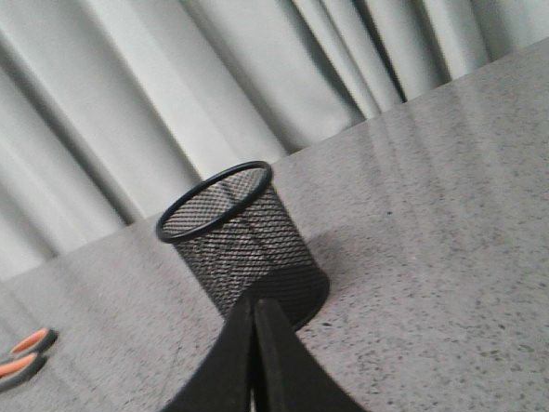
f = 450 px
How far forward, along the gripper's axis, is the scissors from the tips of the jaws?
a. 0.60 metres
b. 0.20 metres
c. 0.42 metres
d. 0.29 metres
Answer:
d.
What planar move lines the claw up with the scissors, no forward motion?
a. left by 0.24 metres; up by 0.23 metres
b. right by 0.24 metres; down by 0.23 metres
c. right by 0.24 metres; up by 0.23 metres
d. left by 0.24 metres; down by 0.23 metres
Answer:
d.
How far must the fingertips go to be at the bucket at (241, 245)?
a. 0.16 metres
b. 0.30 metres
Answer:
a.
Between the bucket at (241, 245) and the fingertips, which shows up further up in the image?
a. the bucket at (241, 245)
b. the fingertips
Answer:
a.
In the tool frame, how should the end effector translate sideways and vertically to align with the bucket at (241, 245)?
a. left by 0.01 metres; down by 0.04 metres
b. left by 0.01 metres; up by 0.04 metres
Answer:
a.
